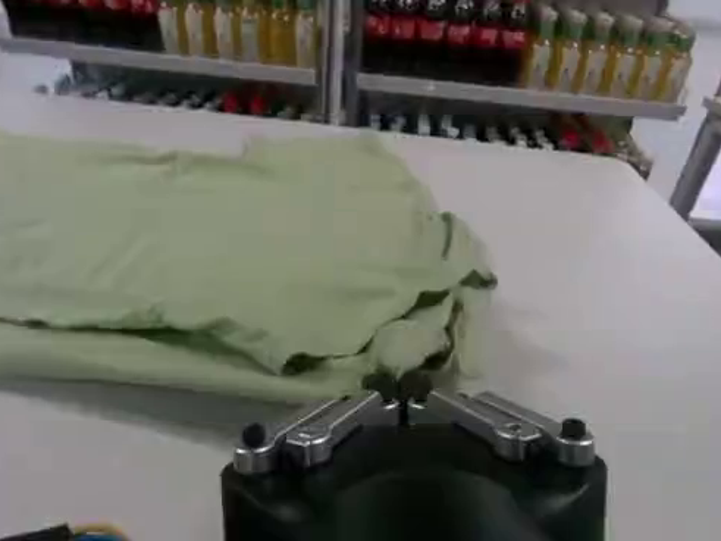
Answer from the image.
I want to know how far the surface at [287, 244] is from the camera. Measure in inches. No need to be exact. Answer: 15
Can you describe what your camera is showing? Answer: My gripper is at the edge of a white table with a folded light green garment on it, and shelves of bottled drinks stand behind.
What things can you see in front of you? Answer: I can see a green piece of clothing, a white table, shelves of bottles and my gripper.
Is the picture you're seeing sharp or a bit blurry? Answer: A bit soft and blurry.
